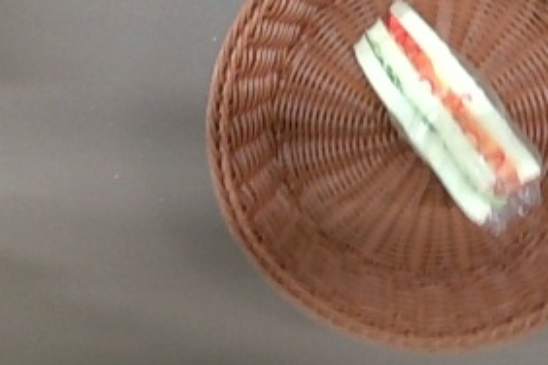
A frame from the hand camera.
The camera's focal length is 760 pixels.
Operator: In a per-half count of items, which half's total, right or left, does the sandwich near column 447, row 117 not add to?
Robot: left
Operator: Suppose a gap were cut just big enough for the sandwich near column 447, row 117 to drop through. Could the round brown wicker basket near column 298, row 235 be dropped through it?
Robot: no
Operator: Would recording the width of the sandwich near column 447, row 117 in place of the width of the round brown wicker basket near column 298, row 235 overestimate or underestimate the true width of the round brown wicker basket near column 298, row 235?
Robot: underestimate
